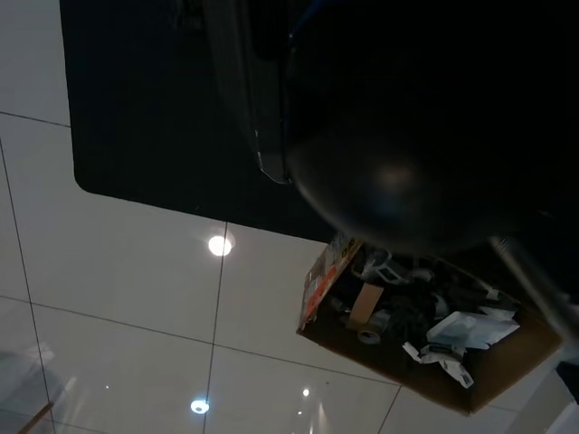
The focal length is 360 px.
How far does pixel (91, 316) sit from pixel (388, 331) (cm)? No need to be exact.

76 cm

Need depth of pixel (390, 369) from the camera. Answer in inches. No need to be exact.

30 in

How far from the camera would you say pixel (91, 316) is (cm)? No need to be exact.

95 cm

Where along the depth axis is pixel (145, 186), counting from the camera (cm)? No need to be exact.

76 cm

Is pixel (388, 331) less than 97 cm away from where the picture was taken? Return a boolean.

true

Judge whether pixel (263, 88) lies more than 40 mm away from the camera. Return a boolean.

true

